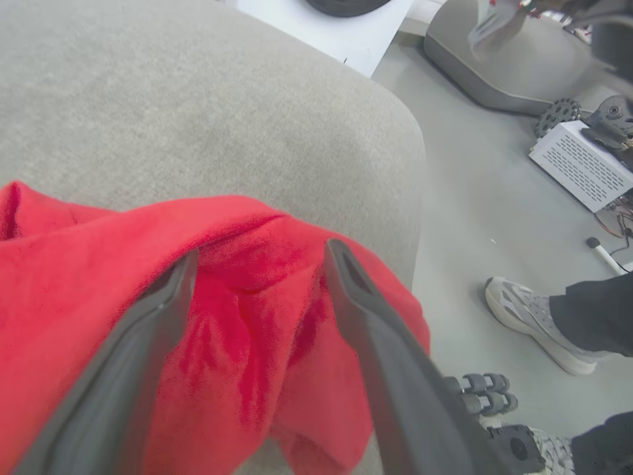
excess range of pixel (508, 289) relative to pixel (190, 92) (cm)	56.0
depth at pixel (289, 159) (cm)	23.0
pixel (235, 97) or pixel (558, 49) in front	pixel (235, 97)
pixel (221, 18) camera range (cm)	33.4
